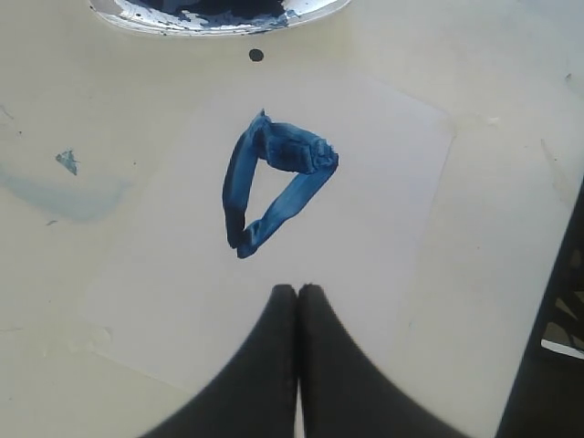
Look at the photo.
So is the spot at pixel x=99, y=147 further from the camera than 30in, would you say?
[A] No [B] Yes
A

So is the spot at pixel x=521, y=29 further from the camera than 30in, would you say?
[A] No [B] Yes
A

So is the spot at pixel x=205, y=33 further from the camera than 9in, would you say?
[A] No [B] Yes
B

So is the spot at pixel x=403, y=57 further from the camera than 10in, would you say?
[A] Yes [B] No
A

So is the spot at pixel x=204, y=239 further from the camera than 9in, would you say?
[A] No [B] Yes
B

